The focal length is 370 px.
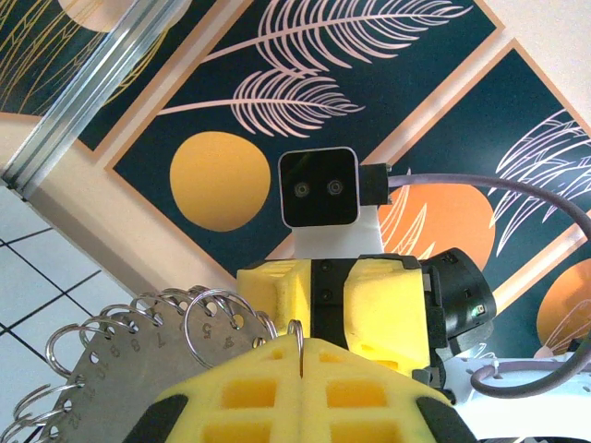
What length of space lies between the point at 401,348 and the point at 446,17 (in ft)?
2.062

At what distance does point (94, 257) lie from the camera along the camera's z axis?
0.667 meters

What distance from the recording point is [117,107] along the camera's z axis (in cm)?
61.9

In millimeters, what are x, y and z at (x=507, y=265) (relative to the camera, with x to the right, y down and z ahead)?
(393, 77, 666)

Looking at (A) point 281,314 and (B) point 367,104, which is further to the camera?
(B) point 367,104

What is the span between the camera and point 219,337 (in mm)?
131

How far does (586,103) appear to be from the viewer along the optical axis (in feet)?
1.967

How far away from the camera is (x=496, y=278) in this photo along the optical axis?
2.207ft

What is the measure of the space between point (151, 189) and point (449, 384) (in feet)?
1.822

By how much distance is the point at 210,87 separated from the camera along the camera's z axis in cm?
61.0

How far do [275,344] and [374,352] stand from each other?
0.129 ft

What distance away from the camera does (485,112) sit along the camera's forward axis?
60.7 cm

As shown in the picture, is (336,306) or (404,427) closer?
(404,427)

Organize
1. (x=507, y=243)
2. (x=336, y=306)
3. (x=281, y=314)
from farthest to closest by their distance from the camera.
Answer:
(x=507, y=243) > (x=336, y=306) > (x=281, y=314)

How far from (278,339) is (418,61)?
2.030 feet

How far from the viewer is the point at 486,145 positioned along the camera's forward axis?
0.619m

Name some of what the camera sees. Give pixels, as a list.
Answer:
- keyring (139,365)

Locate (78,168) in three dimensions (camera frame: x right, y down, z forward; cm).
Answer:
(-38.1, -9.8, 64.3)
